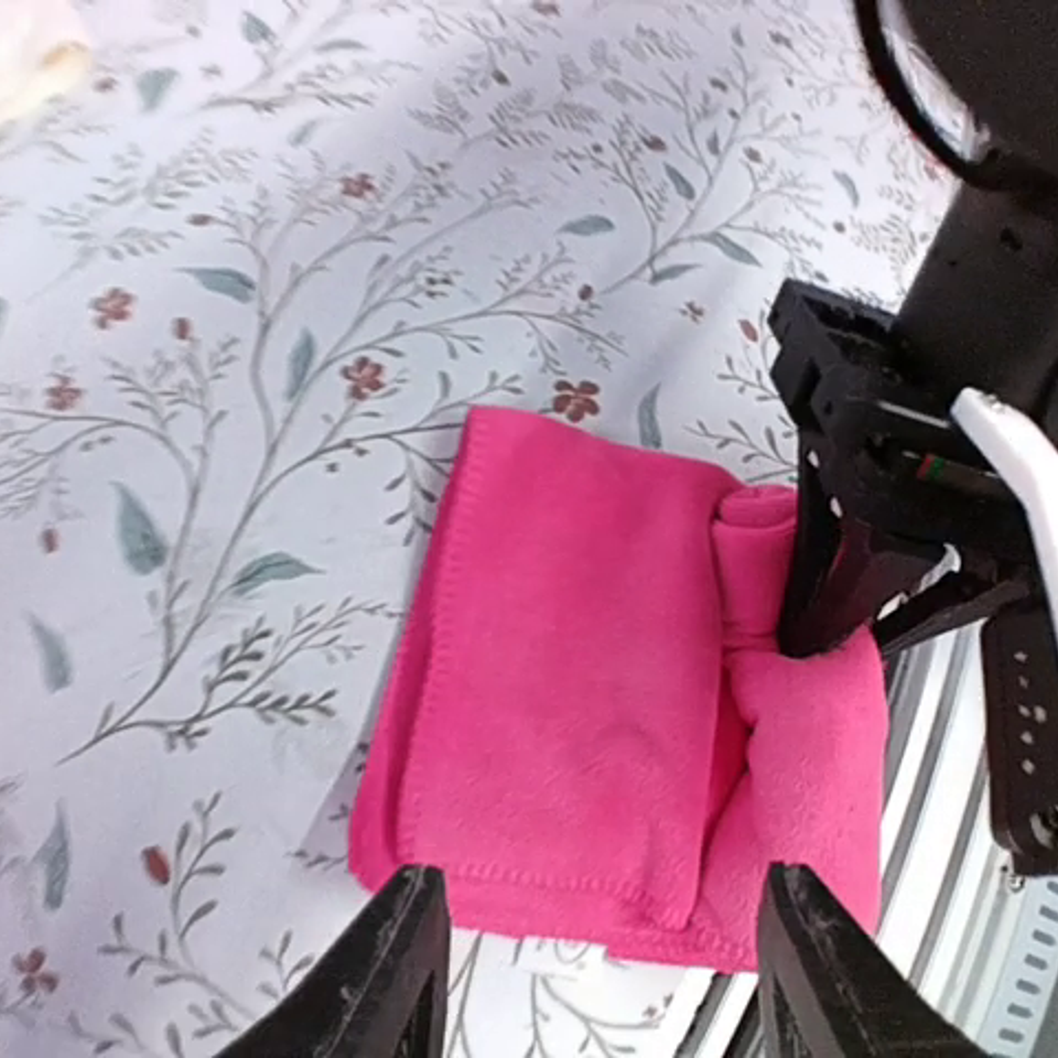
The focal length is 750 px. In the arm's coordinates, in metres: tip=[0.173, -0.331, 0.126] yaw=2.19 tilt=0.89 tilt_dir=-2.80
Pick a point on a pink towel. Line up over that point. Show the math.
Pink towel: pixel (600, 748)
Going straight down, the gripper lands at: (483, 858)
Offset right in the image ≈ 0.032 m
Offset up in the image ≈ 0.031 m
Image right, in the arm's axes = (cos(yaw), sin(yaw)) = (cos(2.19), sin(2.19)) = (-0.580, 0.814)
Image up, in the arm's axes = (-sin(yaw), cos(yaw)) = (-0.814, -0.580)
Move = offset right × image right + offset up × image up = 0.032 × (-0.580, 0.814) + 0.031 × (-0.814, -0.580) = (-0.044, 0.008) m
New position = tip + move = (0.173, -0.331) + (-0.044, 0.008) = (0.129, -0.323) m
Length of the move = √((-0.044)² + 0.008²) = 0.045 m
Lined up before moving (within 0.02 m)? 0.045 ≥ 0.02, so no
